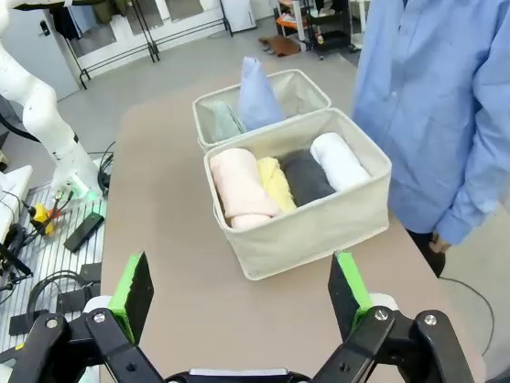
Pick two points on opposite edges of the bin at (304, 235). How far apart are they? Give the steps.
Actual span ≈ 26.4 cm
Opposite edges: (280, 123), (325, 256)
Apparent span = √((325 − 280)² + (256 − 123)²) = 140 px
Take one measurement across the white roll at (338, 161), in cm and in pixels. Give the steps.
Actual span ≈ 6.4 cm
Opposite edges: (325, 171), (352, 151)
Apparent span = √((352 − 325)² + (171 − 151)²) = 34 px
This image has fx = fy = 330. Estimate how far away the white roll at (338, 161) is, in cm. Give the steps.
Depth = focal length × actual span ÷ apparent span = 330 × 6.4 ÷ 34 = 62.1 cm
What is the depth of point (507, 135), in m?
0.441
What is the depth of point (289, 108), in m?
0.865
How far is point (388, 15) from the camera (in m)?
0.587
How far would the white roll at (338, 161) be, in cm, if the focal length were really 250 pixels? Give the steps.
Depth = focal length × actual span ÷ apparent span = 250 × 6.4 ÷ 34 = 47.1 cm
